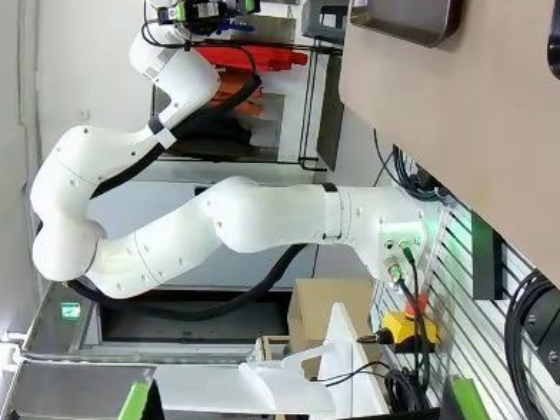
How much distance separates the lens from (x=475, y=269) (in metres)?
0.747

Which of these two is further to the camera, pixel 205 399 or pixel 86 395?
pixel 86 395

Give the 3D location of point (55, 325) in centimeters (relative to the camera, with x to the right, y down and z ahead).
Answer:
(-189.0, 93.6, 398.6)

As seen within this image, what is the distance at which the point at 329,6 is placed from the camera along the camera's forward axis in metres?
3.608

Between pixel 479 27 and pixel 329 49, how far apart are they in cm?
388.4

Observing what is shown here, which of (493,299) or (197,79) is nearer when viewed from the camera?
(493,299)

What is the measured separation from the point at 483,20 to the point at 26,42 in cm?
393.0

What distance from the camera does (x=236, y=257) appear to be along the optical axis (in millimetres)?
4519

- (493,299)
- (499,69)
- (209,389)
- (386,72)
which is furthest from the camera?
(209,389)

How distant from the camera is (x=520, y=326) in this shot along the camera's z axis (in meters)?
0.632

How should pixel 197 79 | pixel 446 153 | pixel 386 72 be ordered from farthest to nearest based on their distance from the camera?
1. pixel 197 79
2. pixel 386 72
3. pixel 446 153

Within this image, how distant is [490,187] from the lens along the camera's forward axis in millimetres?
499

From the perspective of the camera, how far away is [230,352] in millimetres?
5328

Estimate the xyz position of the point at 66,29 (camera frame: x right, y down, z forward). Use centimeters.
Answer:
(-176.5, -151.6, 388.3)

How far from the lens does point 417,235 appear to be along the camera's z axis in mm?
922

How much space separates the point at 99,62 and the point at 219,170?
1.381 m

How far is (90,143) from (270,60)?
11.419 feet

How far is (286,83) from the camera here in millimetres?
4447

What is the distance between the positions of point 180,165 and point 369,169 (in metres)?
1.701

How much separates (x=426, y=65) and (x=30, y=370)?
3.696 metres

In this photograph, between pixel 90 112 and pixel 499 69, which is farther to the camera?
pixel 90 112

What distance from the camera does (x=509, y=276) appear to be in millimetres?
687

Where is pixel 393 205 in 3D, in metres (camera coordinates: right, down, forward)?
(0.207, -0.010, 0.932)
